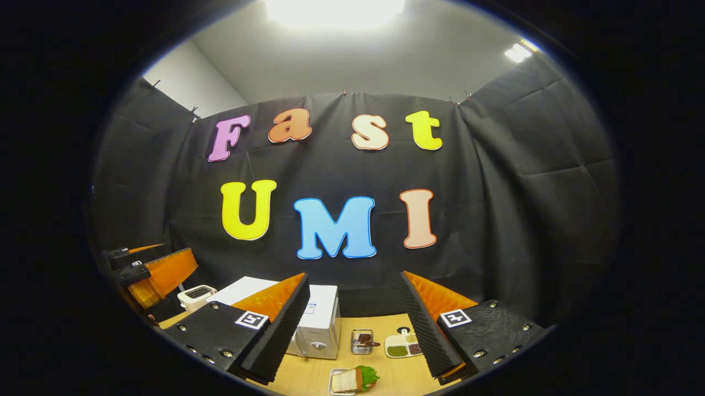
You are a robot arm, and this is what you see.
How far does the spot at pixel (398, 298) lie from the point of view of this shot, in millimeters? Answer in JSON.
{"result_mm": 694}
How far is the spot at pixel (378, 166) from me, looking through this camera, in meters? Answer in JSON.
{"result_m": 0.789}
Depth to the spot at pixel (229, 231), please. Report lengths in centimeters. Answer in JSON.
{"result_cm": 67.9}
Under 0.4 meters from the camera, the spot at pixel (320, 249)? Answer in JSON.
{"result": false}
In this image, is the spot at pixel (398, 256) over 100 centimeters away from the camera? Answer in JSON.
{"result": false}
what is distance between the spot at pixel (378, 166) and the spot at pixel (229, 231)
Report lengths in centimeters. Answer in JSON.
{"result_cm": 79.1}
